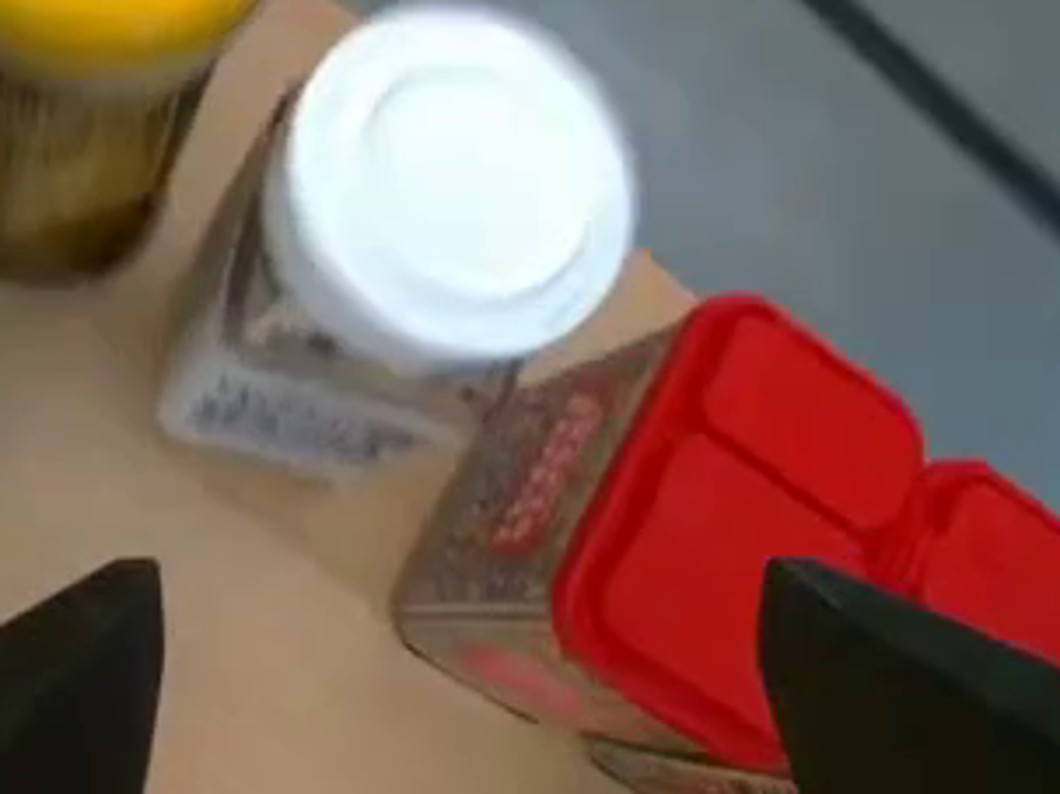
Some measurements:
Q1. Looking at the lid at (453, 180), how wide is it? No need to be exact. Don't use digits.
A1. five centimetres

